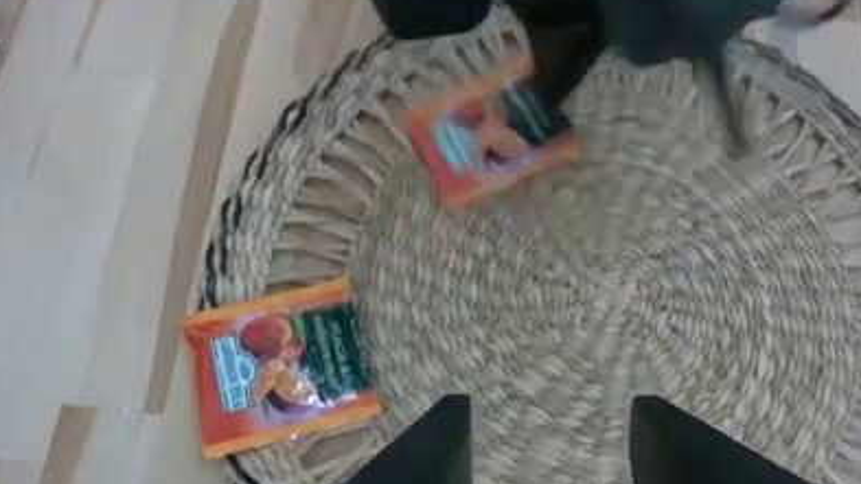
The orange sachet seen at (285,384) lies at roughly 12.2 inches from the camera.
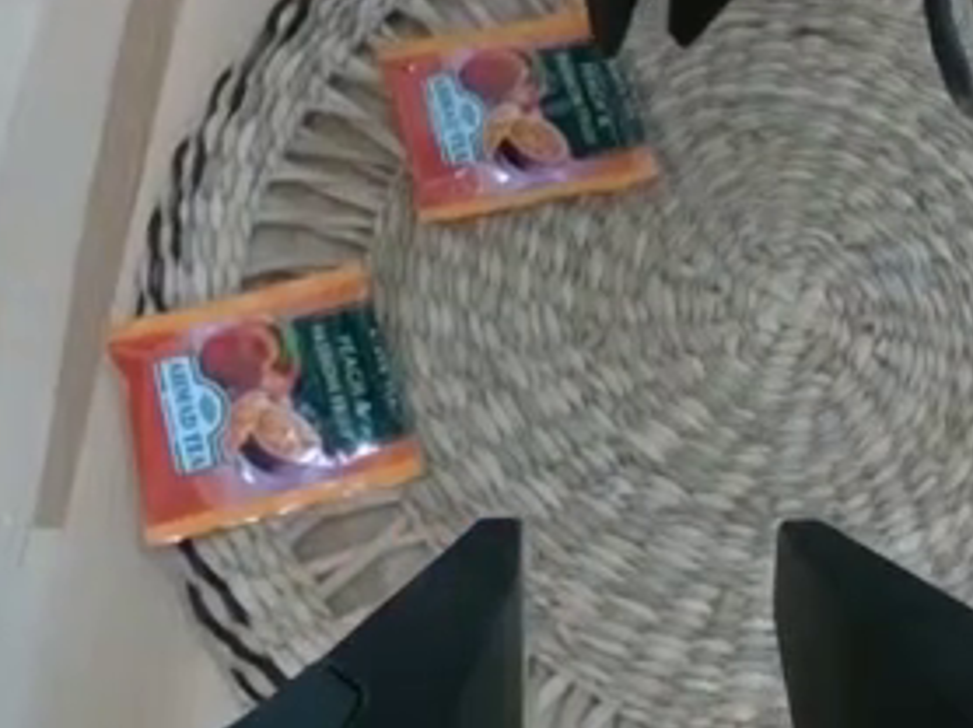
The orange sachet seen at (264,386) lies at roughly 12.5 inches from the camera.
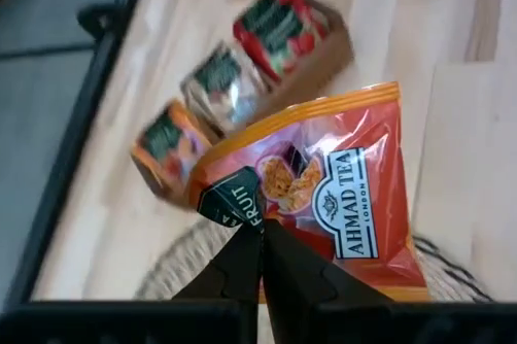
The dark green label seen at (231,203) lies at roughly 4.1 inches from the camera.
